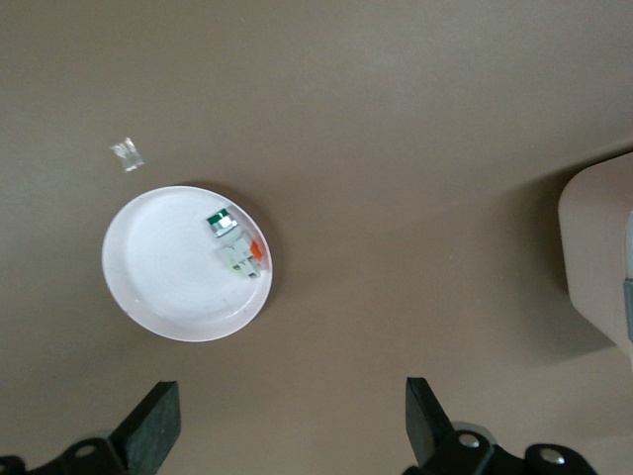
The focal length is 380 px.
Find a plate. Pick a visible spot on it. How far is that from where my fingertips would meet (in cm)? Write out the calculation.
Where the fingertips would meet: pixel (295, 386), depth ≈ 16.4 cm
Plate: pixel (170, 279), depth ≈ 44.3 cm
Ahead = object depth − fingertip depth = 44.3 − 16.4 = 27.9 cm
Right of the fingertips ≈ -16.2 cm
Down from the fingertips ≈ -1.9 cm
Straight-line distance = √(ahead² + right² + down²) = √(27.9² + (-16.2)² + (-1.9)²) = 32.3 cm
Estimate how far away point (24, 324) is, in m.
0.45
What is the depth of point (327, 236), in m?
0.44
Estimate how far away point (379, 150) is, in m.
0.42
